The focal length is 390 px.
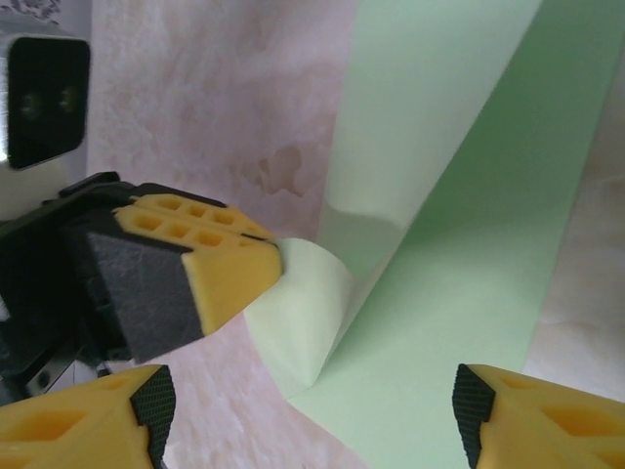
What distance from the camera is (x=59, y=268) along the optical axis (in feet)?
0.460

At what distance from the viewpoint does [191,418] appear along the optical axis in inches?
12.03

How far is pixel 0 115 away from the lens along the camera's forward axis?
4.62 inches

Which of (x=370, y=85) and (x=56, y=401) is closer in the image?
(x=56, y=401)

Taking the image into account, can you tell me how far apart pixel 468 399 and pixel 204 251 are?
94 mm

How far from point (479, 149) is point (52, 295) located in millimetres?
159

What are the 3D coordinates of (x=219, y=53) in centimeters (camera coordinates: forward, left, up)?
(26.5, 6.5, 12.9)

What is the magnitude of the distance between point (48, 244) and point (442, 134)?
0.481 ft

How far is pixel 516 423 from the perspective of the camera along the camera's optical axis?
0.067 m

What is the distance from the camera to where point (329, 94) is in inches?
7.17

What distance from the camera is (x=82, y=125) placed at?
15.5 cm

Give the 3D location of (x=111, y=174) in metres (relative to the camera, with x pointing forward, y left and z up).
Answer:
(0.194, 0.102, 0.033)

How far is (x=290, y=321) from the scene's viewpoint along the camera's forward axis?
0.553 feet

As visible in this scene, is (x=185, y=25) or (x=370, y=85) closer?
(x=370, y=85)

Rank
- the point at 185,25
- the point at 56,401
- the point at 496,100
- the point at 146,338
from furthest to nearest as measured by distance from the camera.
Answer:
1. the point at 185,25
2. the point at 146,338
3. the point at 496,100
4. the point at 56,401

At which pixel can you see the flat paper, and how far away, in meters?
[469, 225], 0.131 meters

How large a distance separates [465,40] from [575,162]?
5.7 centimetres

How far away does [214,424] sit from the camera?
0.906 ft
